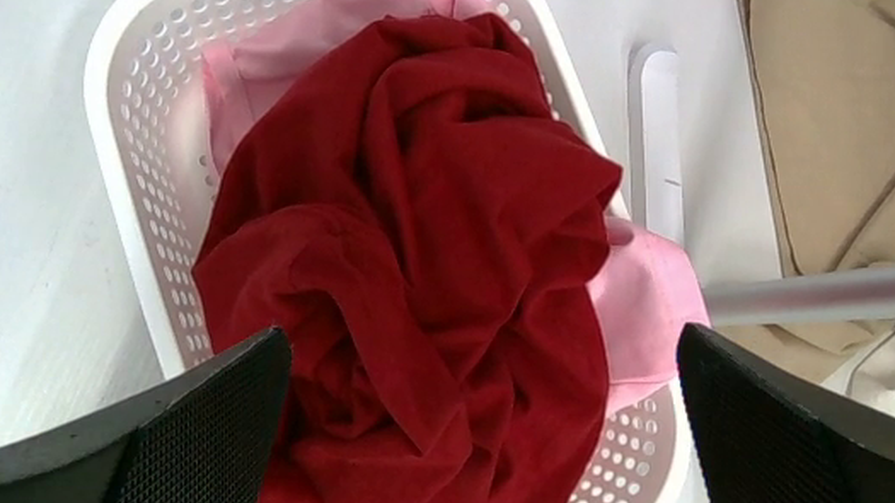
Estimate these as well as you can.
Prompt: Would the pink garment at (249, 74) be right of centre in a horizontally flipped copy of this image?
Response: Yes.

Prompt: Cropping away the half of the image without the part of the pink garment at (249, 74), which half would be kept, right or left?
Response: Left.

